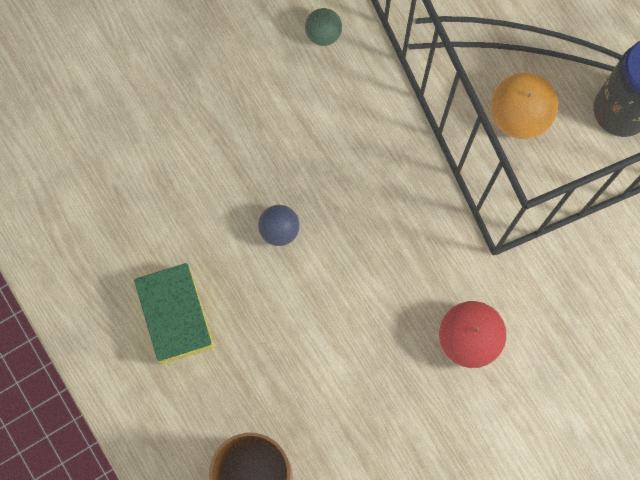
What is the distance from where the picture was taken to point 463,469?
1272 millimetres

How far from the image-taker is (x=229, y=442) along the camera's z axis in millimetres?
1175

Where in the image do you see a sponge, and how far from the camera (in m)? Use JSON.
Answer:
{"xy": [173, 313], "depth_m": 1.269}

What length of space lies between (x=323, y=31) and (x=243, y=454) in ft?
1.461

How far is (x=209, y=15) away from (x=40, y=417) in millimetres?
1067

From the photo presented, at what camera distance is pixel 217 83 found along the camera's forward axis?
1357mm

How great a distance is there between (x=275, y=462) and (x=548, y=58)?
517 mm

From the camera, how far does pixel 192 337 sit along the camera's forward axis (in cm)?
126.4

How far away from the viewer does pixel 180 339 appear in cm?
126.4

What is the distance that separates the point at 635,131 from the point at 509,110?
14.1 cm

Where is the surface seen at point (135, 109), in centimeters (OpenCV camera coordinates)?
(-19.7, -13.9, 135.1)

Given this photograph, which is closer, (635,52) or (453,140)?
(635,52)

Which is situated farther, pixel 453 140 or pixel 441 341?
pixel 453 140

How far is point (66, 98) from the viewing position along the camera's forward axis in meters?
1.353

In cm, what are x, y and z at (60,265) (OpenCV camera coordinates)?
(-26.9, 2.6, 131.5)

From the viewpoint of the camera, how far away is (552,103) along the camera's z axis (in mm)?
1295

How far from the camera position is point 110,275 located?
1.313 m
